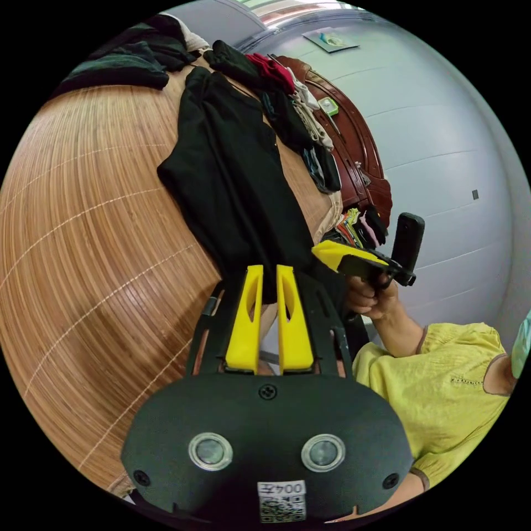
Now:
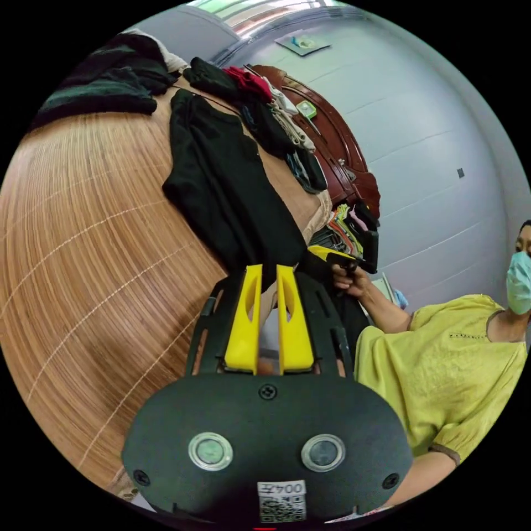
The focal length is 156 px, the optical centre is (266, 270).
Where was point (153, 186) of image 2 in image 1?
[148, 169]
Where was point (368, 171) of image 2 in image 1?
[384, 177]
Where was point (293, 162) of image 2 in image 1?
[310, 158]
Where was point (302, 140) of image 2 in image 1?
[321, 137]
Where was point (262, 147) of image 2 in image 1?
[280, 138]
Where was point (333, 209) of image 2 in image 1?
[343, 212]
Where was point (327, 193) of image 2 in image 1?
[339, 195]
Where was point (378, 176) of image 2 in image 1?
[392, 184]
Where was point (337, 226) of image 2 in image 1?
[346, 230]
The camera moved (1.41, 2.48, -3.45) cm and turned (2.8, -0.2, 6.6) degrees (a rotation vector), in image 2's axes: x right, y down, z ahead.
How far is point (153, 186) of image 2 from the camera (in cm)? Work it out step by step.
Same point in image 1: (148, 169)
Lens distortion: too large to triangulate
Depth by eye ≈ 15.3 cm
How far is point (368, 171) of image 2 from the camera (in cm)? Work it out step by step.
Same point in image 1: (384, 177)
Lens distortion: too large to triangulate
Depth by eye ≈ 113.1 cm
